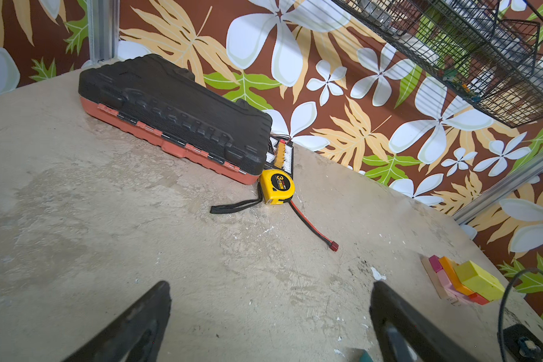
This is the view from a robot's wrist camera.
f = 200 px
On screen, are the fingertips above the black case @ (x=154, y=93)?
no
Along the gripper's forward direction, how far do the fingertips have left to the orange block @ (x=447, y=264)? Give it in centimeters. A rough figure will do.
about 21 centimeters
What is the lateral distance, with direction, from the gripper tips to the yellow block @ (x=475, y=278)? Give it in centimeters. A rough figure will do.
right by 34 centimeters
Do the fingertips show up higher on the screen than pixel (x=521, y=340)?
yes
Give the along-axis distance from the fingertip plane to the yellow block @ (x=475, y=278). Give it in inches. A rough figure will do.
about 6 inches
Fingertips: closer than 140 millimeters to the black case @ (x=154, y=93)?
no
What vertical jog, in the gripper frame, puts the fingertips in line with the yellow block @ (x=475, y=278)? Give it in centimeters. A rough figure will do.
down by 20 centimeters
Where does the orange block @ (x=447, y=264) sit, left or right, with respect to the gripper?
right
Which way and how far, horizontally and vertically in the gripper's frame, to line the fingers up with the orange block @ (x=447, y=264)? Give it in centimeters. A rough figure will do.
right by 33 centimeters, then down by 22 centimeters
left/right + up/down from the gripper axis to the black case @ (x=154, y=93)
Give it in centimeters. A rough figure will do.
left by 17 centimeters, then up by 6 centimeters
